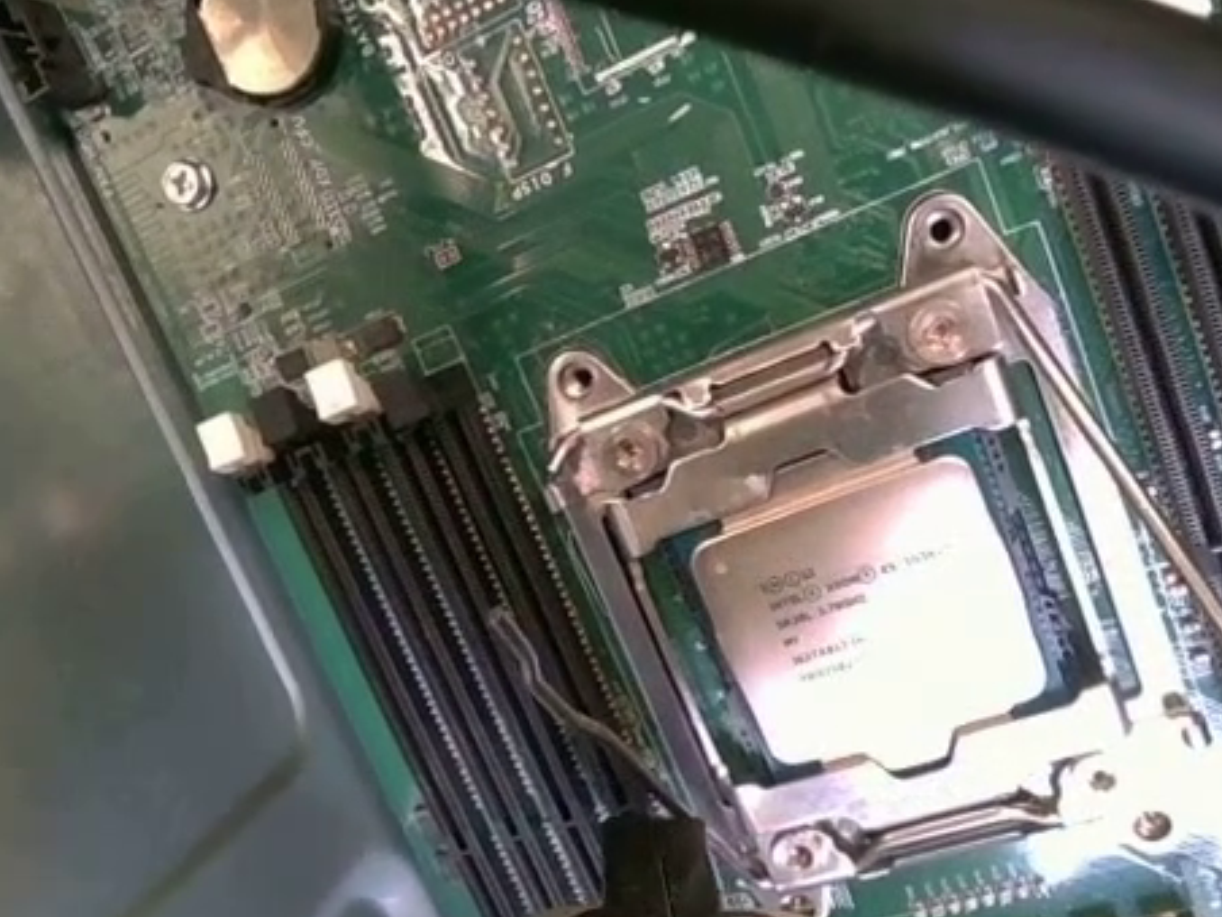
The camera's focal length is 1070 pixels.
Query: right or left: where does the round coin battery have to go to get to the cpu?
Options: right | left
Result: right
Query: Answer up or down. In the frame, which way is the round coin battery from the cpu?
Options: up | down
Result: up
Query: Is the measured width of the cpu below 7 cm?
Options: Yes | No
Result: Yes
